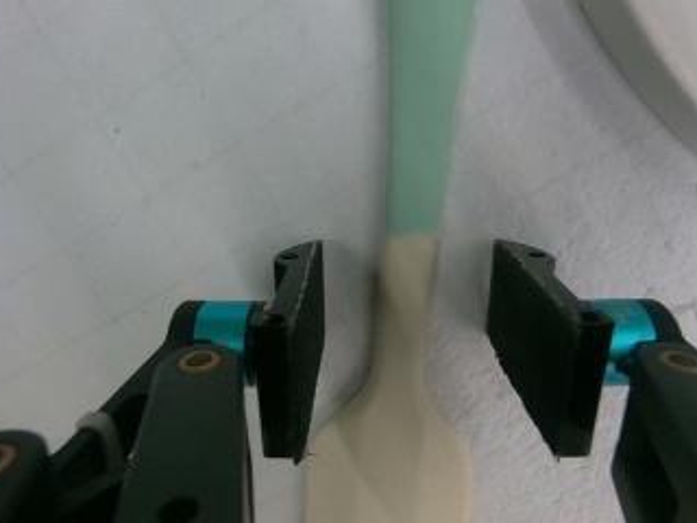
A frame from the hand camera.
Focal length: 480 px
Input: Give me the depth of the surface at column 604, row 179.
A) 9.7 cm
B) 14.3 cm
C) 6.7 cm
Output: A
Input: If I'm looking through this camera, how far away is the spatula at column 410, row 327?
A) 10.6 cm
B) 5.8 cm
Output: A
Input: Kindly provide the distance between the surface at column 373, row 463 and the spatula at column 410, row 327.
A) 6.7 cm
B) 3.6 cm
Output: B
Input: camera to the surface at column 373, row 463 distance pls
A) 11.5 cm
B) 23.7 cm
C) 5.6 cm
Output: A
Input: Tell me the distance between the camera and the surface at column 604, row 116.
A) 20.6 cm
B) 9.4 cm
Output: B
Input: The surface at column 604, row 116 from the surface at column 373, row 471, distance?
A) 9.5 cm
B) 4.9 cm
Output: A
